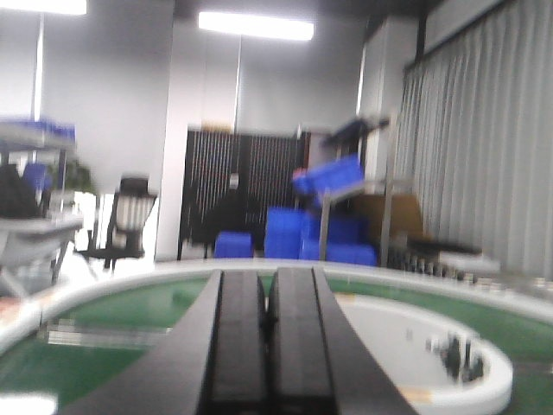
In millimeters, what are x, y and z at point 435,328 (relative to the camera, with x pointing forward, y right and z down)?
(1080, 421, 345)

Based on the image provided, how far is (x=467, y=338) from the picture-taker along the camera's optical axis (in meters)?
0.971

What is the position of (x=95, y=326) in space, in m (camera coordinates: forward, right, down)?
(0.969, -0.385, 0.304)

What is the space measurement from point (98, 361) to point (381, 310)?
745mm

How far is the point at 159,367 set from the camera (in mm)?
80

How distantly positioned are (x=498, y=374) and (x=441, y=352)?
0.259 metres

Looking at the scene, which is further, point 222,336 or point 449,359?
point 449,359

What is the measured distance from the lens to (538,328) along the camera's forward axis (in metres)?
1.228

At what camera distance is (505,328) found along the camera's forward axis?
1.207 m

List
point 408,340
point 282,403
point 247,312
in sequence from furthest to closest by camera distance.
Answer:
point 408,340
point 247,312
point 282,403

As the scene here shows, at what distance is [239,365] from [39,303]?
104.4 centimetres

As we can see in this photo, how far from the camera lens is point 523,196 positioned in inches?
104.25

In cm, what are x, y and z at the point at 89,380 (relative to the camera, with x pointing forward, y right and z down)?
(72.5, -29.7, 31.8)

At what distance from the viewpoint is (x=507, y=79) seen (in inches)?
114.32

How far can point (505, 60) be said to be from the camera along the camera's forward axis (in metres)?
2.946

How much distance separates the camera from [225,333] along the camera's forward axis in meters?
0.091

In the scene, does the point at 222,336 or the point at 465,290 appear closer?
the point at 222,336

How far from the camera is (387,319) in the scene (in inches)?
46.81

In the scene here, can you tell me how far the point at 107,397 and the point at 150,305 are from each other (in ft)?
3.763

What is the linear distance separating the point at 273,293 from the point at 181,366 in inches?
1.34

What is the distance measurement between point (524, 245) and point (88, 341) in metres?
2.558

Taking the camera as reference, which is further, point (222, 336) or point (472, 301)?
point (472, 301)

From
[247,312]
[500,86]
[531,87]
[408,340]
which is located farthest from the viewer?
[500,86]
